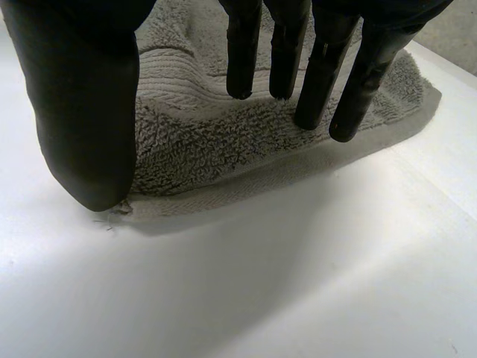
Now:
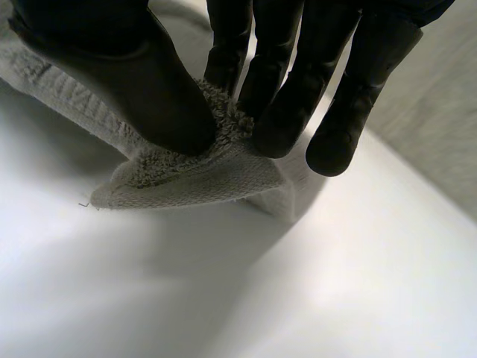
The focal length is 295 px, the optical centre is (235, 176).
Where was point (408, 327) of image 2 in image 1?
out of view
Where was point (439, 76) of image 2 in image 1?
out of view
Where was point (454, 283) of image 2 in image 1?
out of view
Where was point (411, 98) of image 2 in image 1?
out of view
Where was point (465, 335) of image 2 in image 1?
out of view
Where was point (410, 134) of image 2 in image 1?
out of view
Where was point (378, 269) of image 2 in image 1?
out of view
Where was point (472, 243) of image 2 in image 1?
out of view
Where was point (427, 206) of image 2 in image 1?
out of view
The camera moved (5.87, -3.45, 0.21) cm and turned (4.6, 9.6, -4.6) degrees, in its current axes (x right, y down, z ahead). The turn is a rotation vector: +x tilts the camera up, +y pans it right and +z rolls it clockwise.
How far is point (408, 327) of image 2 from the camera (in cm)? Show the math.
In image 1: out of view, so can't triangulate
Estimated depth ≈ 27.4 cm
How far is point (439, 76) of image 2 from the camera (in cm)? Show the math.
In image 1: out of view, so can't triangulate
Estimated depth ≈ 58.7 cm
